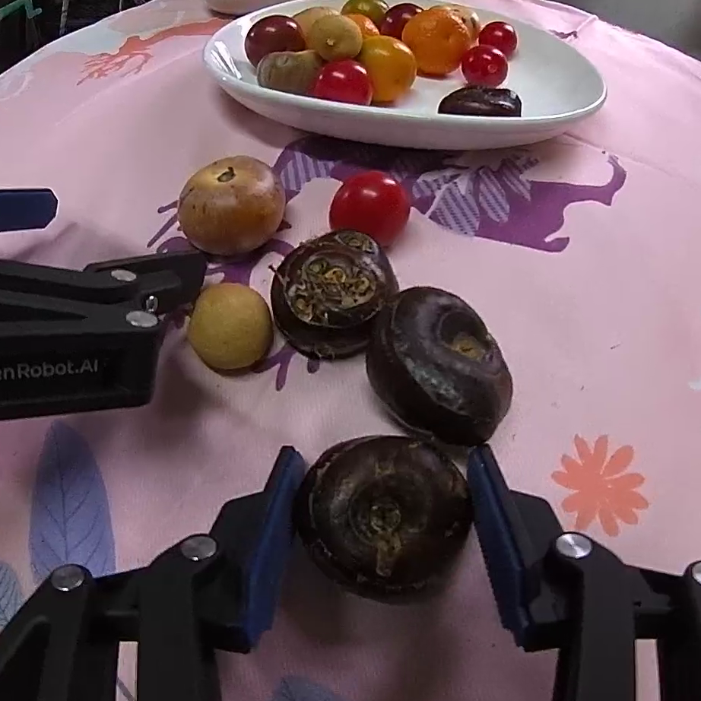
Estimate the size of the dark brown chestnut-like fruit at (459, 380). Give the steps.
Physical size ≈ 4.4 cm
Edge pixels: (376, 324), (506, 411)
Apparent size = √((506 - 376)² + (411 - 324)²) = 156 px
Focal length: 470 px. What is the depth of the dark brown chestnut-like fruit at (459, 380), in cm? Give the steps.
Depth = focal length × physical size / apparent size = 470 × 4.4 / 156 = 13.3 cm
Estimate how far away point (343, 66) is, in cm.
20.4
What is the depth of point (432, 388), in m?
0.120
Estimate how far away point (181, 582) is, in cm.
6.6
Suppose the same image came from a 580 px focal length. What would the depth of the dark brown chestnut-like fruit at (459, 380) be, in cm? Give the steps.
Depth = focal length × physical size / apparent size = 580 × 4.4 / 156 = 16.4 cm
